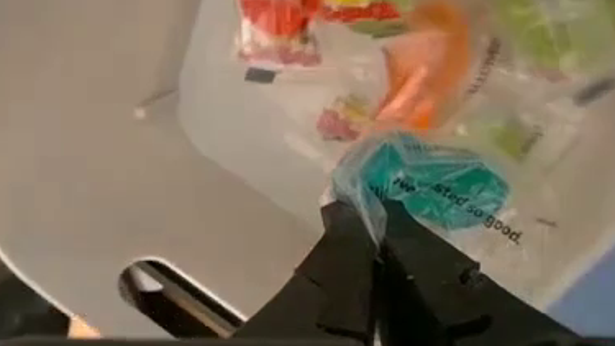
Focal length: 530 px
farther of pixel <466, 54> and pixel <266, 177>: pixel <266, 177>
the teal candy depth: 11.2 centimetres
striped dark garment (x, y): not in view
